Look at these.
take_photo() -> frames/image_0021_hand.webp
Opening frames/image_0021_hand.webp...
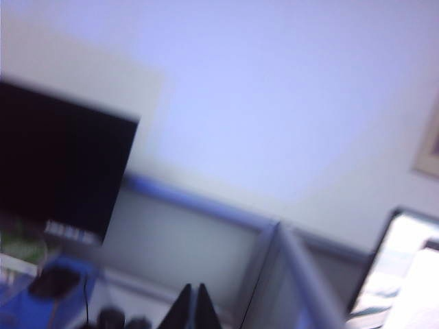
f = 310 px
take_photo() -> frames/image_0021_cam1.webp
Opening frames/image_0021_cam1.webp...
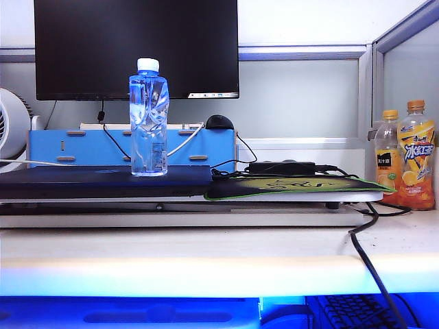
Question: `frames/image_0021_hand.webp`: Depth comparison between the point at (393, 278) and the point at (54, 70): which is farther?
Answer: The point at (54, 70)

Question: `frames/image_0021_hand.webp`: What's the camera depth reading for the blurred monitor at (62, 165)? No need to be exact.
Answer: Around 73 cm

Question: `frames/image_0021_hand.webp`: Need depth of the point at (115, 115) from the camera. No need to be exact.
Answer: Around 72 cm

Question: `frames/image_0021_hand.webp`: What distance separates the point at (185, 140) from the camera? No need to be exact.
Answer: Around 83 cm

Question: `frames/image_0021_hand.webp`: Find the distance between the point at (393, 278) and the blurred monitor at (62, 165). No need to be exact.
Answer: Around 75 cm

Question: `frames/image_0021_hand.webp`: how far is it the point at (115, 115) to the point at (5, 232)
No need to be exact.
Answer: Around 44 cm

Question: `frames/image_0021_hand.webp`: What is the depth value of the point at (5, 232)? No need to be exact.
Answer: Around 82 cm

